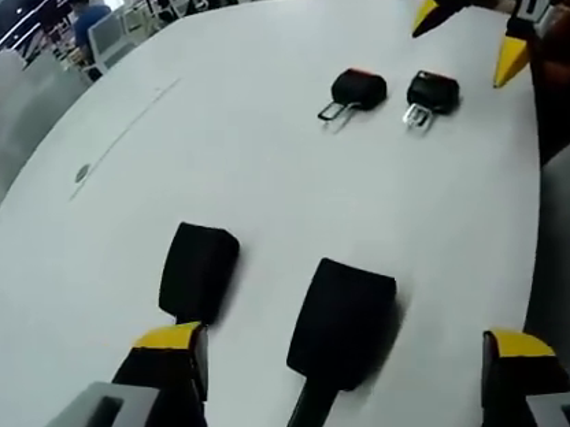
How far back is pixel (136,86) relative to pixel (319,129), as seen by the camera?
Approximately 25.2 cm.
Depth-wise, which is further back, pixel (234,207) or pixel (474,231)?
Pixel (234,207).
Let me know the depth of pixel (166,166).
Approximately 32.9 cm.
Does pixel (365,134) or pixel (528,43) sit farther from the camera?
Pixel (365,134).
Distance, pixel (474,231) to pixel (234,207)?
Approximately 20.2 cm.
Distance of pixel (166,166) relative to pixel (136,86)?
Approximately 35.3 cm.
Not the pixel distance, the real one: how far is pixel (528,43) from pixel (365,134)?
Approximately 17.7 cm.
